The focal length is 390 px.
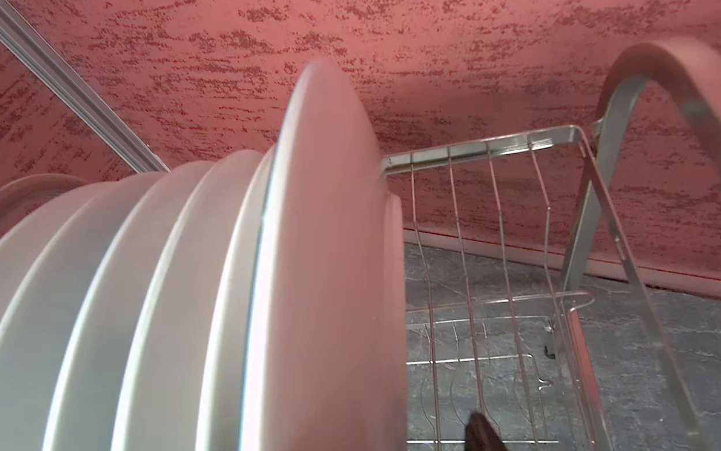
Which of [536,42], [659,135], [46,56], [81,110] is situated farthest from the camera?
[81,110]

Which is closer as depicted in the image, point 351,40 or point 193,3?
point 351,40

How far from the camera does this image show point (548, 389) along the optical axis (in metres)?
0.440

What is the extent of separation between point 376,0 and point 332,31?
0.192ft

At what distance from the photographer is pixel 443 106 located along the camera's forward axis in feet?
1.300

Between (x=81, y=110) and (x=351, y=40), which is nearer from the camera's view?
(x=351, y=40)

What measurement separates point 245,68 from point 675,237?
529 millimetres

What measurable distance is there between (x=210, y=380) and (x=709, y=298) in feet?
1.846

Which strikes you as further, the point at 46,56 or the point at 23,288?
the point at 46,56

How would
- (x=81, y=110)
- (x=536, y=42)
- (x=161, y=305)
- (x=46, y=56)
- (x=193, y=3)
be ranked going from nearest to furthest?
(x=161, y=305) < (x=536, y=42) < (x=193, y=3) < (x=46, y=56) < (x=81, y=110)

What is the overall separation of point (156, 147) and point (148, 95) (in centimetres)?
16.1

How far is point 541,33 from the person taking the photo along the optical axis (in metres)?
0.301

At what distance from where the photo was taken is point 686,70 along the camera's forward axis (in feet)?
0.383

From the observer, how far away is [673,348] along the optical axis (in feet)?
1.388

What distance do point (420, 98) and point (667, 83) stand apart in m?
0.288

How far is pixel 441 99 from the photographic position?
392 mm

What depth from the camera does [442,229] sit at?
594mm

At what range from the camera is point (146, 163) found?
765mm

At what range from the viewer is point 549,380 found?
444mm

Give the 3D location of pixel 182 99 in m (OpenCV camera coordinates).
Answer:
(-0.258, -0.170, 0.574)

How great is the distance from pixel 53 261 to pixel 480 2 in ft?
1.022

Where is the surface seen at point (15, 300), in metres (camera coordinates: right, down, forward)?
(-0.102, 0.021, 0.119)

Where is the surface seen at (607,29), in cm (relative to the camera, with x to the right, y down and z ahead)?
(18.5, -13.6, 28.1)
